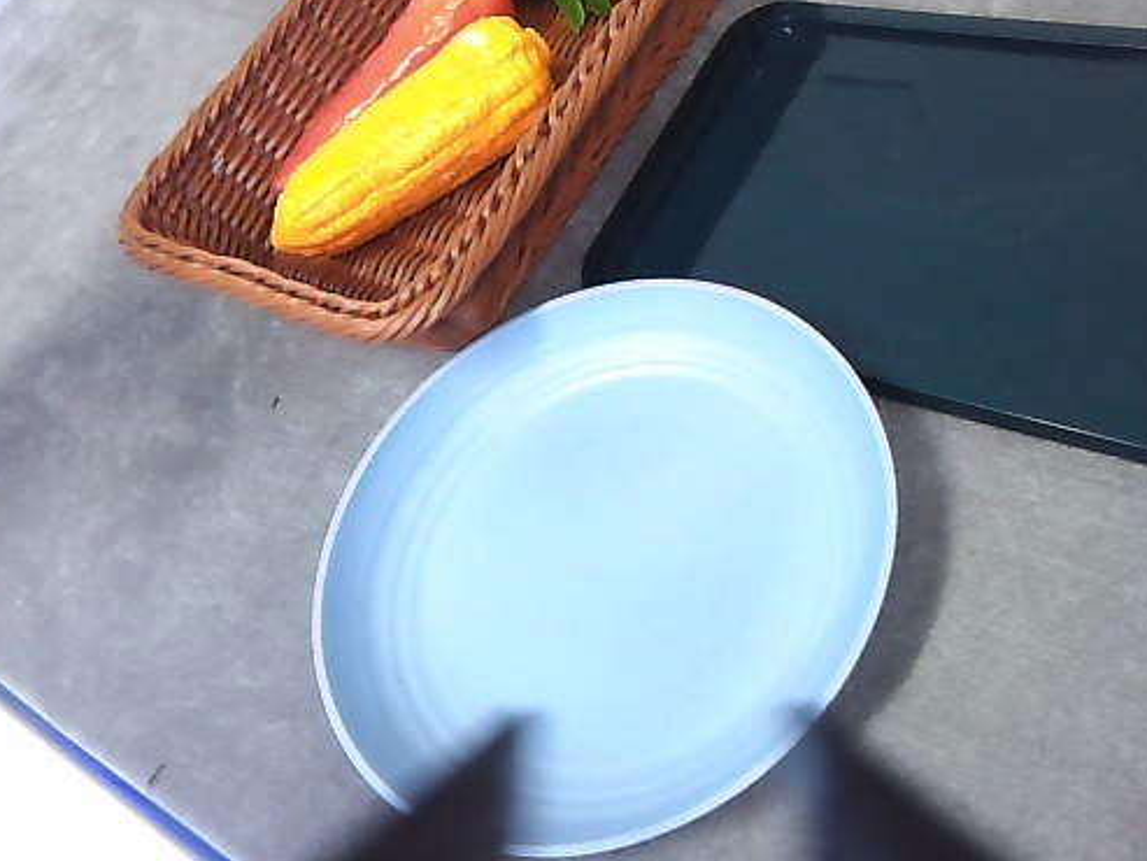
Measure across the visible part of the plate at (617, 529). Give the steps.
Physical span ≈ 19.3 cm
Opposite edges: (380, 791), (826, 345)
Span in pixels = √((826 - 380)² + (791 - 345)²) = 631 px
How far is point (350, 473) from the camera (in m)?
0.418
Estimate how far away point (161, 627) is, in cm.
41.3
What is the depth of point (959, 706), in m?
0.293
